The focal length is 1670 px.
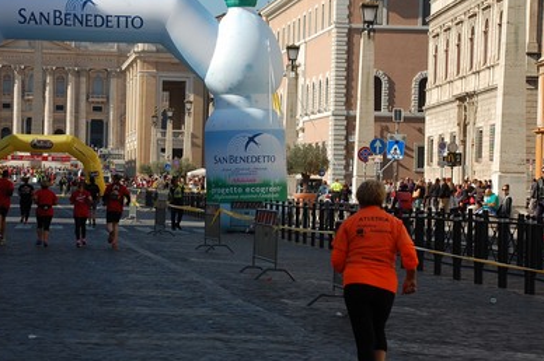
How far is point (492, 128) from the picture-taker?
62231 mm

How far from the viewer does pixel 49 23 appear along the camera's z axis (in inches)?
1540

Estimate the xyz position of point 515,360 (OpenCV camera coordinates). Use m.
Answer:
(1.84, 1.36, 12.63)

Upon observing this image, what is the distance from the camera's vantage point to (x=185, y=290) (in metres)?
19.0

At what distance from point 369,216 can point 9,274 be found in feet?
37.5

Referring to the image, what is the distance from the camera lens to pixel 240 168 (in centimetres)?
3987

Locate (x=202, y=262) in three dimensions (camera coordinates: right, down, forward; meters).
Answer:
(-1.08, 1.27, 25.93)

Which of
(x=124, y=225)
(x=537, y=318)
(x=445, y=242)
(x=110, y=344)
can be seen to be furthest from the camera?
(x=124, y=225)

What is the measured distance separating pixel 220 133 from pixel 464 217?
16932mm

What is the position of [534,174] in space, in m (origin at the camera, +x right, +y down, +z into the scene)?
(8.79, -0.21, 55.97)

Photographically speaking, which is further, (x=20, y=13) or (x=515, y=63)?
(x=20, y=13)

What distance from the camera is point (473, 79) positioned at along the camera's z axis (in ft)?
218

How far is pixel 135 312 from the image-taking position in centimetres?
1567

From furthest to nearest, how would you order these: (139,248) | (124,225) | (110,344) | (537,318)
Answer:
(124,225)
(139,248)
(537,318)
(110,344)

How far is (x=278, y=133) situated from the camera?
40.5 metres

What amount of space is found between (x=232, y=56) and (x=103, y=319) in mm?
25299

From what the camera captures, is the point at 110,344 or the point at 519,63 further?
the point at 519,63

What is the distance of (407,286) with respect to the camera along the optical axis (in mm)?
10809

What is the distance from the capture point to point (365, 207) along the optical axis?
10.7m

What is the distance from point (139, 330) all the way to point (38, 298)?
139 inches

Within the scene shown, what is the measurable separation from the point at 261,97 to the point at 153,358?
28659 mm

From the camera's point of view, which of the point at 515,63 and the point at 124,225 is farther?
the point at 124,225

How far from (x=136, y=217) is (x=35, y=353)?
145 ft
